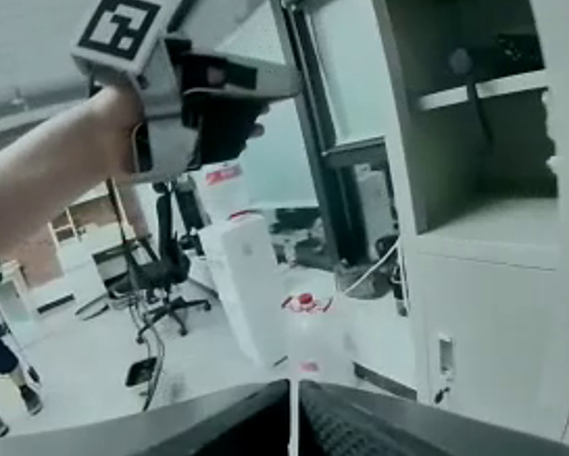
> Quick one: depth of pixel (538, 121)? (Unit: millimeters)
approx. 561mm
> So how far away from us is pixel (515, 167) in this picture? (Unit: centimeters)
approx. 63.8cm
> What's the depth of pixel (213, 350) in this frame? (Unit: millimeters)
approx. 1980mm
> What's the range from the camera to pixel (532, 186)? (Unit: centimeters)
approx. 56.6cm
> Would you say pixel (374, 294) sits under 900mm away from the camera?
no
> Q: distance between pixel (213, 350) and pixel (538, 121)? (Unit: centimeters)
approx. 204.4cm
